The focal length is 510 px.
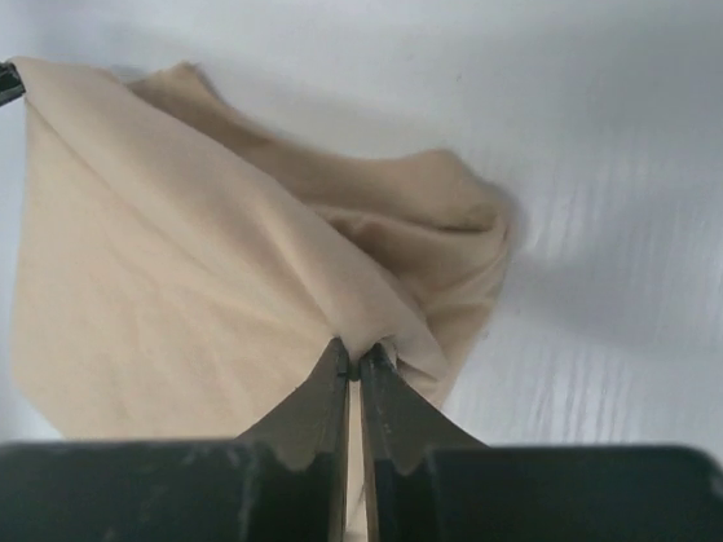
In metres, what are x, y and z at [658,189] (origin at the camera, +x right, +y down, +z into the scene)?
(0.109, -0.030, 0.182)

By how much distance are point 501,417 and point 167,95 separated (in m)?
0.246

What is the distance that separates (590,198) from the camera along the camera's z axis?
0.193 meters

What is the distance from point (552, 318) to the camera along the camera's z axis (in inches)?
7.89

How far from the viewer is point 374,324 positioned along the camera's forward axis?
147mm

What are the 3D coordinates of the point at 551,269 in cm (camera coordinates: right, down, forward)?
(7.7, 0.0, 20.0)

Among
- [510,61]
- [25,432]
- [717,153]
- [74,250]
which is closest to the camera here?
[717,153]

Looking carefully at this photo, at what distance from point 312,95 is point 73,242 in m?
0.168

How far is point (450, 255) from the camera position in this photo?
0.202 m

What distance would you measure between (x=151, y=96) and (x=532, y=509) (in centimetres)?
31.0

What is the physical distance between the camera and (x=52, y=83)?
0.840 feet

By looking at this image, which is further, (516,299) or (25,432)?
(25,432)

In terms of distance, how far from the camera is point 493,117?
0.682ft

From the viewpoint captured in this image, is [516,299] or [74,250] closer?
[516,299]

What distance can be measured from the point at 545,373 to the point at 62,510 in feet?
0.655

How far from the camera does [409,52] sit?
224 mm

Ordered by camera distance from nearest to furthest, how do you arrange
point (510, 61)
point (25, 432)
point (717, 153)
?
point (717, 153) → point (510, 61) → point (25, 432)

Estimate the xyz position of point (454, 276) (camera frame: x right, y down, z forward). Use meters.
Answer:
(0.038, 0.002, 0.203)

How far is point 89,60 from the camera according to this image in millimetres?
339

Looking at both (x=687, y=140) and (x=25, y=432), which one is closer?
(x=687, y=140)

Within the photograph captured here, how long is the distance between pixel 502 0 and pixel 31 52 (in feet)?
1.144

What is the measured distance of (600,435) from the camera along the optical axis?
7.65 inches

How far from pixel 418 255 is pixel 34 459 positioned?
18.2 cm
